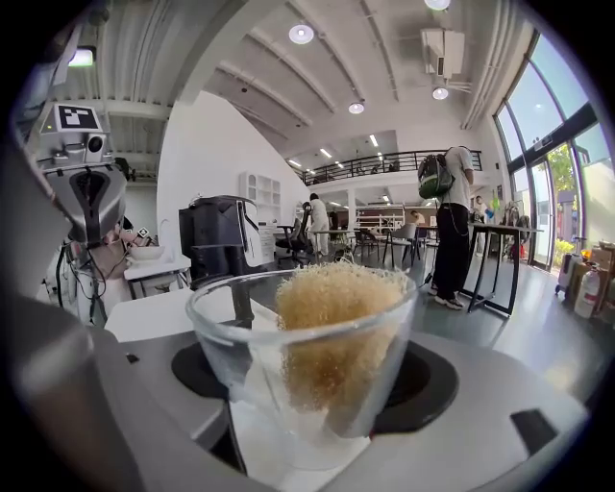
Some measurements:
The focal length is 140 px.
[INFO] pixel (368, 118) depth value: 465 centimeters
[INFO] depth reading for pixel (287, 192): 402 centimeters
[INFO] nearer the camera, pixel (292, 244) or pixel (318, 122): pixel (292, 244)
